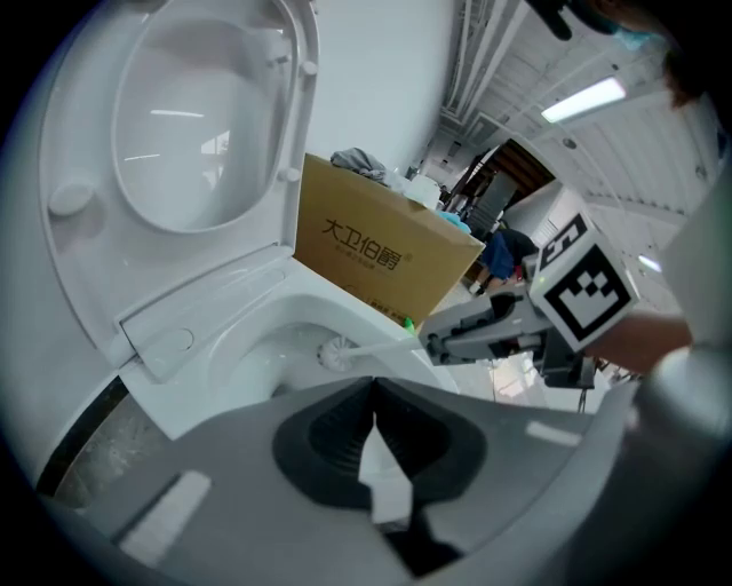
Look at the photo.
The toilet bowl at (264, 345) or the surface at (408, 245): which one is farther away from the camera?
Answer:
the surface at (408, 245)
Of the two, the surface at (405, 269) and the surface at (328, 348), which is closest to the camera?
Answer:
the surface at (328, 348)
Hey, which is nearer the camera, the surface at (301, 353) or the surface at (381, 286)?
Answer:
the surface at (301, 353)
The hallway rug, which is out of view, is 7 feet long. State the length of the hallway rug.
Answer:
7 feet
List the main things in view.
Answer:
toilet, brush, cardboard box, grippers, marker cube, ceiling lights
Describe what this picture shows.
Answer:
A fisheye view from a gripper shows a white toilet with its lid raised, a second gripper with a black-and-white marker holding a brush in the bowl, and a cardboard box behind it.
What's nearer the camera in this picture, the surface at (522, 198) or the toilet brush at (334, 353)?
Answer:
the toilet brush at (334, 353)
